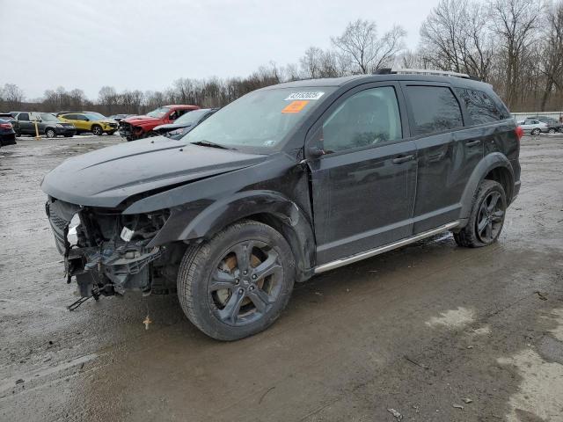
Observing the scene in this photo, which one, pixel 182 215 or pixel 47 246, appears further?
pixel 47 246

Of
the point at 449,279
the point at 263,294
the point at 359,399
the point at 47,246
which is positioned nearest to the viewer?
the point at 359,399

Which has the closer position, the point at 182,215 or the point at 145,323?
the point at 182,215

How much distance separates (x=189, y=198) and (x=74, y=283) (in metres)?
2.07

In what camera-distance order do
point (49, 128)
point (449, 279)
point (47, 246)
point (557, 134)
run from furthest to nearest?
point (557, 134)
point (49, 128)
point (47, 246)
point (449, 279)

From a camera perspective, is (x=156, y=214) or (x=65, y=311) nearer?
(x=156, y=214)

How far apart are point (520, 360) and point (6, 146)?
78.2ft

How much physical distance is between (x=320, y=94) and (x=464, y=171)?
189cm

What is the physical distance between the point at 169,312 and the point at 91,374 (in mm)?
845

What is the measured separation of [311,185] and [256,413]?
1.63 m

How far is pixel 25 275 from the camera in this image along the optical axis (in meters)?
4.24

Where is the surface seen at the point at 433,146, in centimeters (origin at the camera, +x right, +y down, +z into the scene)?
(143, -61, 403)

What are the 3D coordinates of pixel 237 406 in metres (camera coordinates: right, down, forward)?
(-0.25, 1.10, 2.41)

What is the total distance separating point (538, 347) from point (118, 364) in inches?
112

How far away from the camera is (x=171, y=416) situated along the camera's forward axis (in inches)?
91.6

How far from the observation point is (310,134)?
329 cm

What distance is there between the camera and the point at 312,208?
129 inches

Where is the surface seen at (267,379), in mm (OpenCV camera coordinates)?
(-84, 1036, 2639)

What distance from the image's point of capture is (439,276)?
13.7 feet

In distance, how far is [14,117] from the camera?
28.9 m

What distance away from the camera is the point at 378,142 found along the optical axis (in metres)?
3.68

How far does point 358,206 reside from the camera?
353 centimetres

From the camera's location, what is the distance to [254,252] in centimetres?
312
